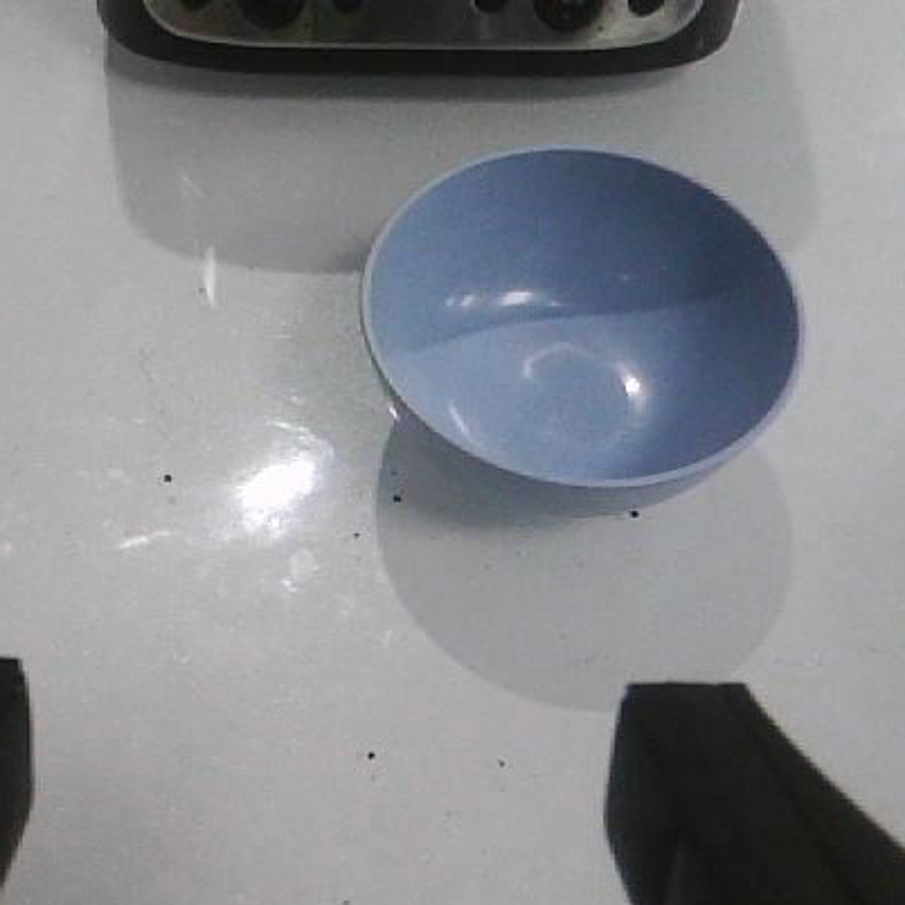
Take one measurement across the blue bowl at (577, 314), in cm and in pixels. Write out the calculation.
True size ≈ 13.3 cm
Edge pixels: (374, 249), (788, 387)
Apparent size = sqrt((788 - 374)^2 + (387 - 249)^2) = 436 px
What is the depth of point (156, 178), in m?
0.45
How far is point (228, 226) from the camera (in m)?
0.44
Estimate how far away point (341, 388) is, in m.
0.40
